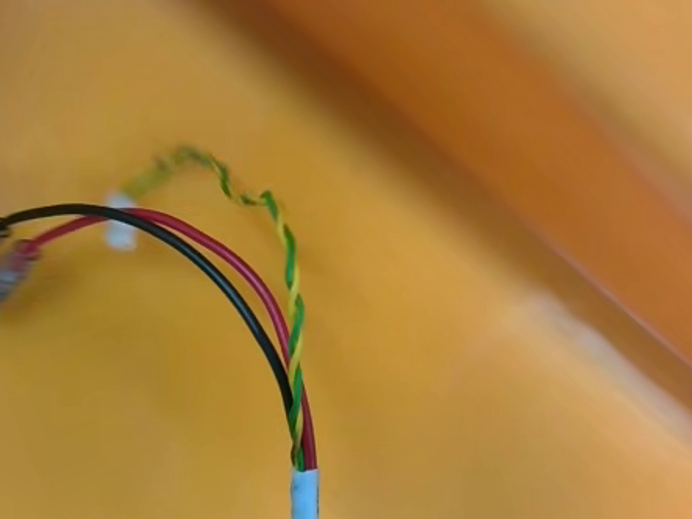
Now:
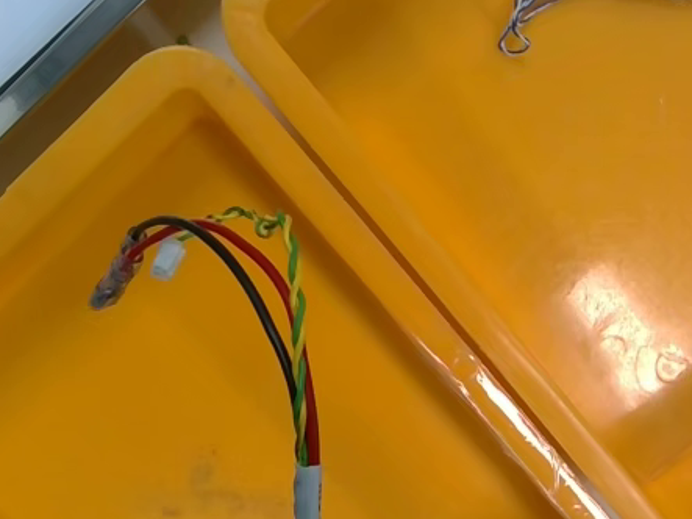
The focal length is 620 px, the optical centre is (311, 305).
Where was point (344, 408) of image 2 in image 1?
[439, 432]
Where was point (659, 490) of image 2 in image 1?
out of view
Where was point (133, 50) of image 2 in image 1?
out of view
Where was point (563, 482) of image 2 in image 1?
out of view
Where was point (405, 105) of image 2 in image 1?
out of view
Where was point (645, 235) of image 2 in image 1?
out of view
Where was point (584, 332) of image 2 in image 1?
out of view
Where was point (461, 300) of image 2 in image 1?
out of view
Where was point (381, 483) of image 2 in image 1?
out of view
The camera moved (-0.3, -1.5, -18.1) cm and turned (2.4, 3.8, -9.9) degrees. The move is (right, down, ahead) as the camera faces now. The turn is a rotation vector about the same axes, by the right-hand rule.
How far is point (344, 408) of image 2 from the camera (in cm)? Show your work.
In image 1: (439, 432)
Lens distortion: small
Corrected for the turn = (439, 432) rotated by (-2.4, -3.8, 9.9) degrees = (372, 474)
Parallax in y = 474 - 408 = 66 px
Pixels from centre = 474 - 305 = 169 px
Depth = (focal length * move down - pixels from centre * move ahead) / parallax = (620 * (-1.5) - 169 * (-18.1)) / 66 = (-930 - (-3058.9)) / 66 = 2128.9 / 66 = 32.3 cm
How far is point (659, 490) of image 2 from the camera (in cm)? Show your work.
In image 1: out of view, so can't triangulate
Estimated depth: about 32.5 cm
